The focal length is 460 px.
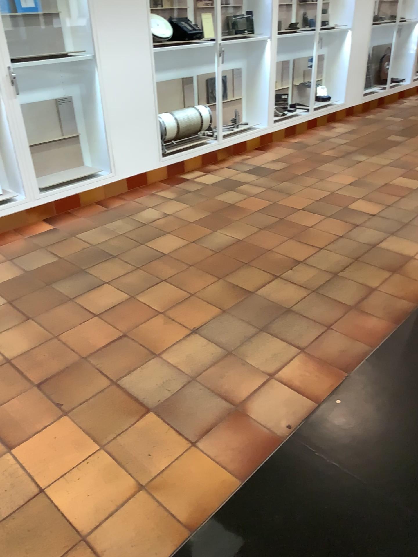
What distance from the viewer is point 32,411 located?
1.93m

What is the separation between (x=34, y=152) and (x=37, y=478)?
304 cm

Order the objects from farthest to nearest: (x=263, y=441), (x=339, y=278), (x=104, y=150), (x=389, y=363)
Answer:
(x=104, y=150) > (x=339, y=278) > (x=389, y=363) > (x=263, y=441)

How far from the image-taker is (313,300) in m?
2.63

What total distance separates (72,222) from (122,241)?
61 cm

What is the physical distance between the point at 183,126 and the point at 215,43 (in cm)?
87

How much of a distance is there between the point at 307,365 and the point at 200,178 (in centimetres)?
284

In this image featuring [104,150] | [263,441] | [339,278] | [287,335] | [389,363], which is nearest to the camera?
[263,441]

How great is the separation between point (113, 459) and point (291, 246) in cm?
198

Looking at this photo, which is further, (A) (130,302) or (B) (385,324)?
(A) (130,302)

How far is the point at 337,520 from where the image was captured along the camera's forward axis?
4.90ft

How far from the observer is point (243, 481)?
1634mm

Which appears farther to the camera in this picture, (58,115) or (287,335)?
(58,115)

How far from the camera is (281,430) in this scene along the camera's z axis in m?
1.83

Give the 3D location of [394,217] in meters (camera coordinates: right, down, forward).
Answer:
(1.46, -0.43, 3.62)

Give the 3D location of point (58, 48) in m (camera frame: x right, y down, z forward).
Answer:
(-1.22, -1.84, 3.78)

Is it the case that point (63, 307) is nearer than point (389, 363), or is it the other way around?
point (389, 363)

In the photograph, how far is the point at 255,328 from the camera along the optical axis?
242 cm

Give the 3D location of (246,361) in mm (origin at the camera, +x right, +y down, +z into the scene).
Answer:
(180, 422, 2199)

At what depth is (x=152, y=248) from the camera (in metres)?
3.26

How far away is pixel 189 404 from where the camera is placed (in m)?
1.95

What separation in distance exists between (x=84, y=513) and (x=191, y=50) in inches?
169

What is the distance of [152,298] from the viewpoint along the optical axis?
8.83 ft
